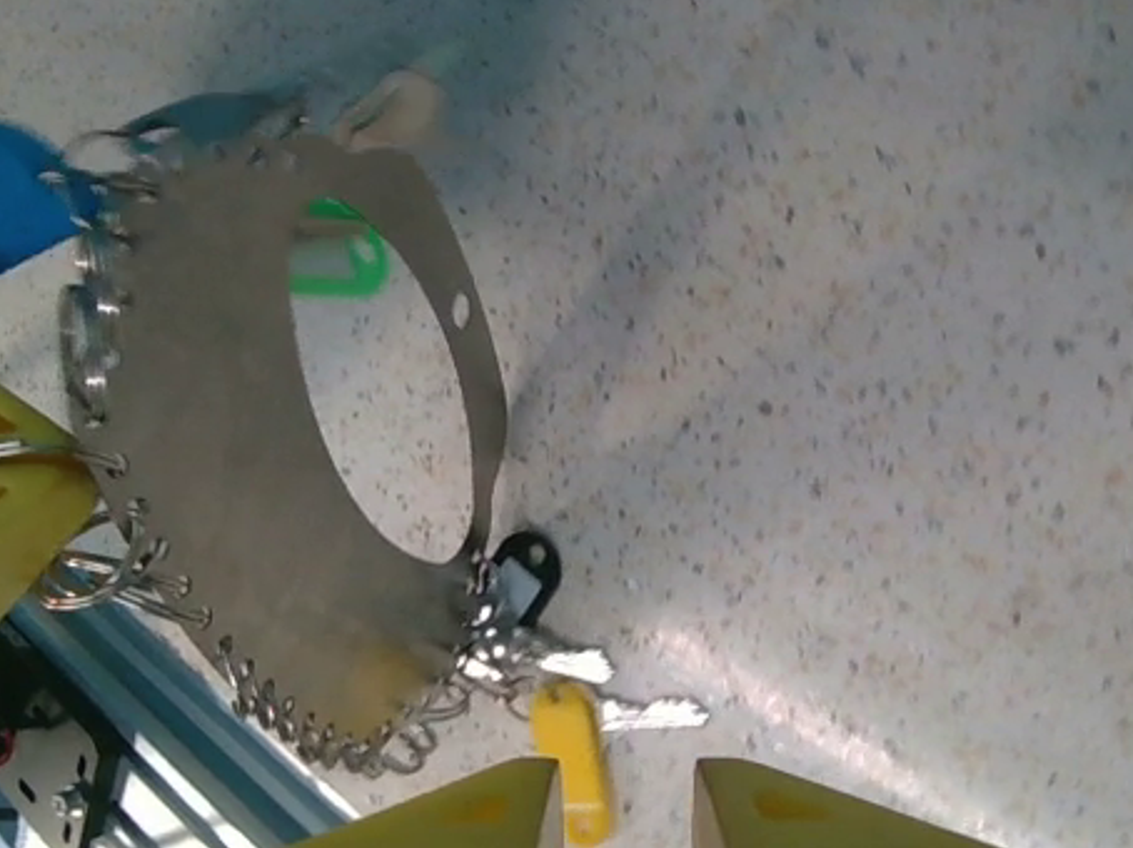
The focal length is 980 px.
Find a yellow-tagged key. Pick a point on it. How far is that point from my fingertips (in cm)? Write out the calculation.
Where the fingertips would meet: at (627, 806), depth ≈ 9.3 cm
Yellow-tagged key: at (562, 707), depth ≈ 27.9 cm
Forward = object depth − fingertip depth = 27.9 − 9.3 = 18.6 cm
Right of the fingertips ≈ -1.6 cm
Down from the fingertips ≈ 4.0 cm
Distance = √(forward² + right² + down²) = √(18.6² + (-1.6)² + 4.0²) = 19.1 cm
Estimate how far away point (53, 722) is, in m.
0.421
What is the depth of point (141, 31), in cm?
38.4
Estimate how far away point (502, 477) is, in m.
0.294
